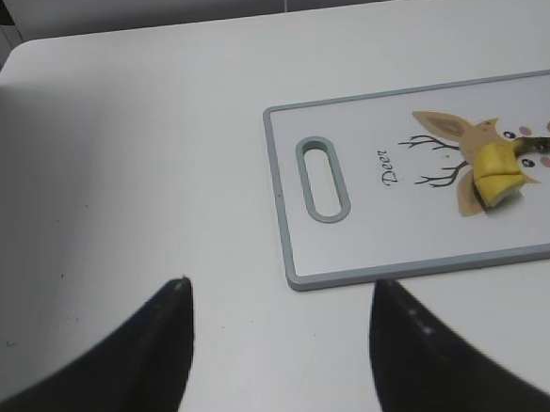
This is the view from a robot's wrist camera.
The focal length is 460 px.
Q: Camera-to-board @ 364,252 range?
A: Maybe 0.395 meters.
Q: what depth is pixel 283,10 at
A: Somewhere near 0.683 meters.
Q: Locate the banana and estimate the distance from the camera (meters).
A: 496,165, 0.403 meters
